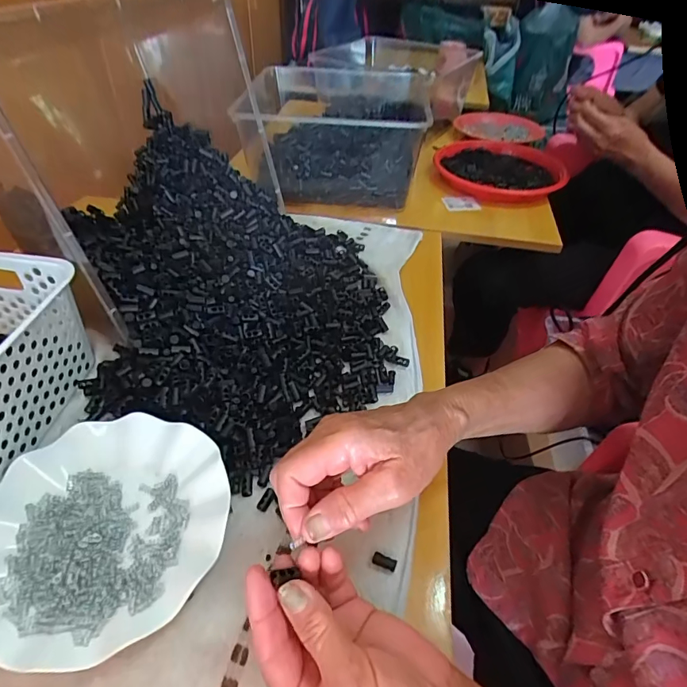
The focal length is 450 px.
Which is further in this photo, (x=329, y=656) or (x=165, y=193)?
(x=165, y=193)

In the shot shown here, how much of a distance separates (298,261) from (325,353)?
146 mm

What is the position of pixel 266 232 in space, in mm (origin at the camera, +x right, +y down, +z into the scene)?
(-95, -136, 555)

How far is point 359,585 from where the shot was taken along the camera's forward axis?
33.5 centimetres

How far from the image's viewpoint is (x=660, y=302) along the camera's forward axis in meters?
0.335

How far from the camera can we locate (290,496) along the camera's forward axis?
10.97 inches

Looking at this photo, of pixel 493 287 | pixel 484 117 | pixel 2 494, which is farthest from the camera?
pixel 484 117

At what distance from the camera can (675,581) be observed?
0.280 meters

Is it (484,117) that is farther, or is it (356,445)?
(484,117)

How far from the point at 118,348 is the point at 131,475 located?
0.156 meters

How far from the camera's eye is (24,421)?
0.377 meters

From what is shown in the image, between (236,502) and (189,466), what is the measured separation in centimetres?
5.0

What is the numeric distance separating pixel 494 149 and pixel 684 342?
0.752 m

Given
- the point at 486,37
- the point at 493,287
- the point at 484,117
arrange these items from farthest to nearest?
the point at 486,37 → the point at 484,117 → the point at 493,287

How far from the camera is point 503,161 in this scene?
881 millimetres

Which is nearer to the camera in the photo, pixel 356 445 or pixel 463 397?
pixel 356 445

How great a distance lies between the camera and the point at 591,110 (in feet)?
2.506

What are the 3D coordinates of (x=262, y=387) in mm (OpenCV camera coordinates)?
(-78, 43, 435)

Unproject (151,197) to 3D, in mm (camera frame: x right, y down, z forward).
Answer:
(-242, -184, 568)

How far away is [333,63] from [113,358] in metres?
0.955

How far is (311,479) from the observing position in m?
0.281

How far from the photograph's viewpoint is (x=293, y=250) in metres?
0.573

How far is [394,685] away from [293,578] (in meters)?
0.075
